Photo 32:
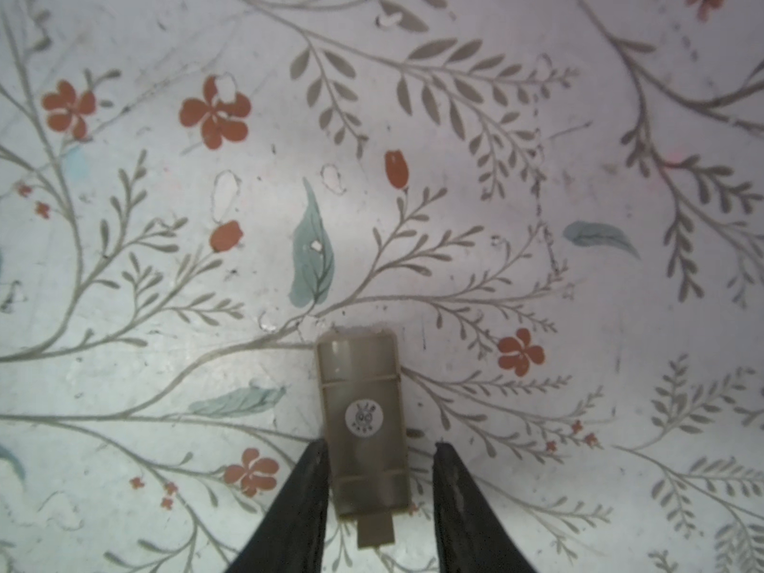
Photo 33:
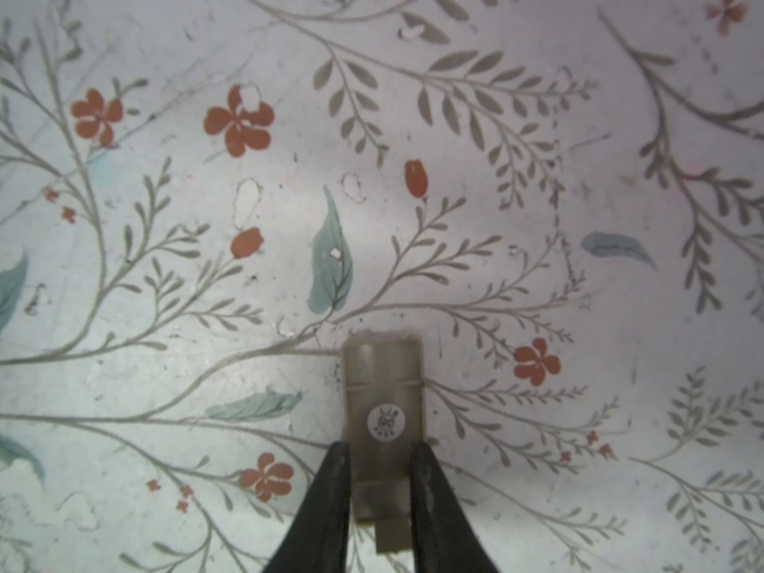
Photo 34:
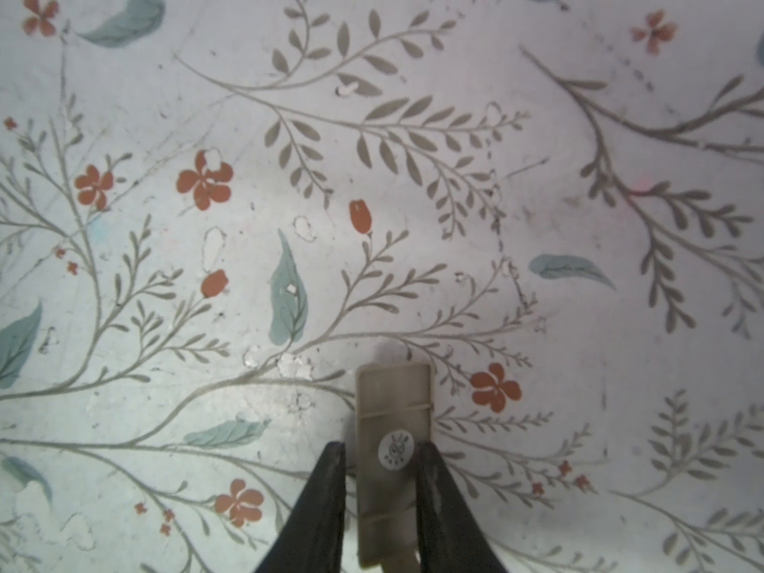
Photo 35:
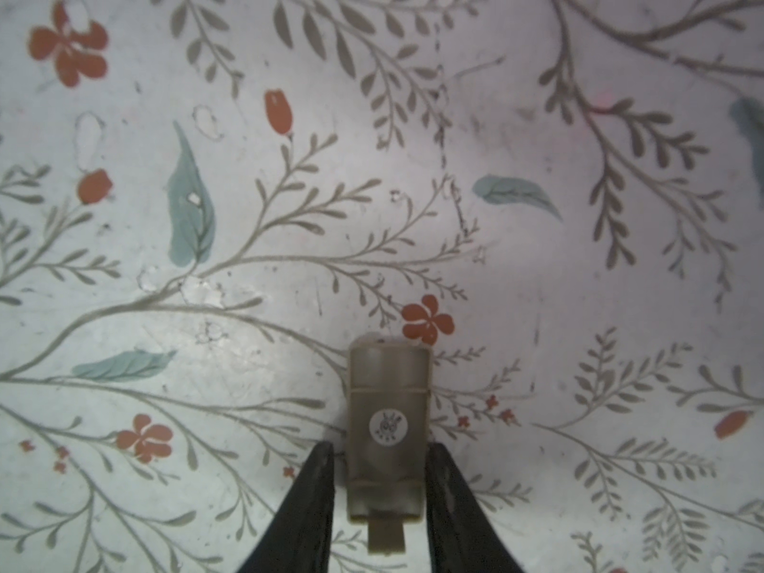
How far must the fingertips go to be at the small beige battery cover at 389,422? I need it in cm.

1.3

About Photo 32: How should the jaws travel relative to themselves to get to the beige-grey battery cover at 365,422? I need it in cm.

left 0.3, up 0.9, forward 0.6

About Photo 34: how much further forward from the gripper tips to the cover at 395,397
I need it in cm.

0.8

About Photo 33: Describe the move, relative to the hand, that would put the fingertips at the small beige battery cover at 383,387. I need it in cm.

right 0.2, up 1.8, forward 0.9

